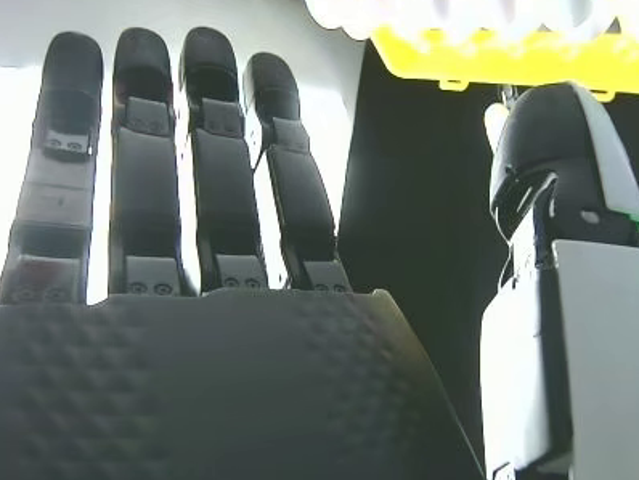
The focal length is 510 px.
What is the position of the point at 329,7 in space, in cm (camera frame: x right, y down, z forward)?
(0.8, -17.9, 39.1)

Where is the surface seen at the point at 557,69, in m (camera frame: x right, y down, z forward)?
(0.207, -0.148, 0.434)

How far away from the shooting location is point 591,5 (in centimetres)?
29.2

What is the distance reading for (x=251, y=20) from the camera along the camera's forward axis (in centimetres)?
55.4

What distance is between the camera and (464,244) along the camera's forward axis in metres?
0.841

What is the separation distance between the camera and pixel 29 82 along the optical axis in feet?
1.355

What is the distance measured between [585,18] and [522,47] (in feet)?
0.488

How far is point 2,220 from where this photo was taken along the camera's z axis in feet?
1.365

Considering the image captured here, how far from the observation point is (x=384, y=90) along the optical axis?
758mm

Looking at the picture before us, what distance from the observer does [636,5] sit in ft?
0.906

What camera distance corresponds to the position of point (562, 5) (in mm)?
293

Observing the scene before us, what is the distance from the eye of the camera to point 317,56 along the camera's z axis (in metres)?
0.631

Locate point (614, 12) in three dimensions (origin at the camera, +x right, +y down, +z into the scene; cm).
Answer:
(18.0, -14.0, 30.2)

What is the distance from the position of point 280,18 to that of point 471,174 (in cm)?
41.5
